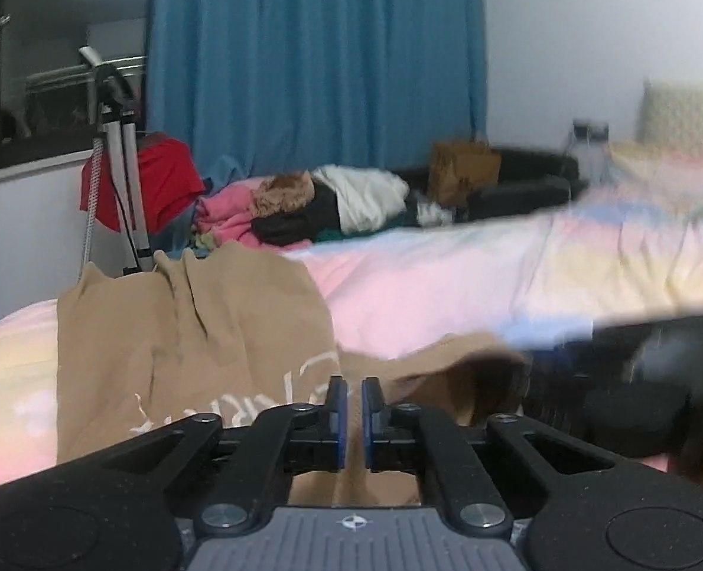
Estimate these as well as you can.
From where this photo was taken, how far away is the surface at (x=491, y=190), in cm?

144.3 cm.

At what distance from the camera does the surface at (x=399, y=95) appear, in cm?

181.8 cm.

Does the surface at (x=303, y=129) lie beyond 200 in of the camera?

No.

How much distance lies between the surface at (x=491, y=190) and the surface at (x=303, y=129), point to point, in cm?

77.7 cm.

